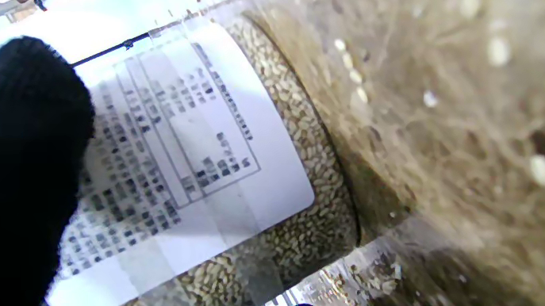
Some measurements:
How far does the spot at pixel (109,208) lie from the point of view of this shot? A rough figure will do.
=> Maybe 8 centimetres.
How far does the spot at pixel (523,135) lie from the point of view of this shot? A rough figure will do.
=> Maybe 5 centimetres.
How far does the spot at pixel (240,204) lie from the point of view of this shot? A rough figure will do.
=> Maybe 9 centimetres.
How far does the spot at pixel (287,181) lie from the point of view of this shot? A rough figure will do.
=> Maybe 9 centimetres.
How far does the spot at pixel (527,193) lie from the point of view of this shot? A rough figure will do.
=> Maybe 5 centimetres.
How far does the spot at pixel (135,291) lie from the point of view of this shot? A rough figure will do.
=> Maybe 9 centimetres.
